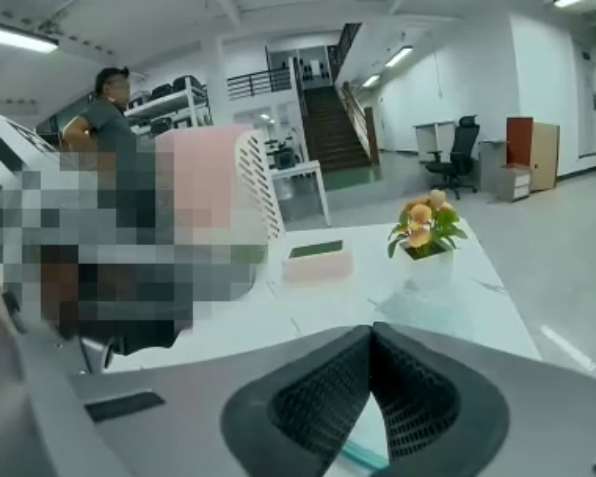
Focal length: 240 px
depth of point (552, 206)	154 cm
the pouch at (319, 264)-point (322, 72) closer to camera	The pouch at (319, 264)
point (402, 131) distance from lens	439 cm
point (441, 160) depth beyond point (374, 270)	264 cm
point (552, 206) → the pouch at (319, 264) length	285 cm
